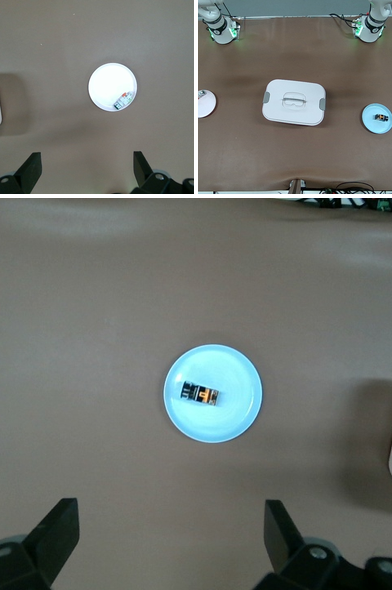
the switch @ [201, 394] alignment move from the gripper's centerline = Right: 29 millimeters, then up: 31 millimeters
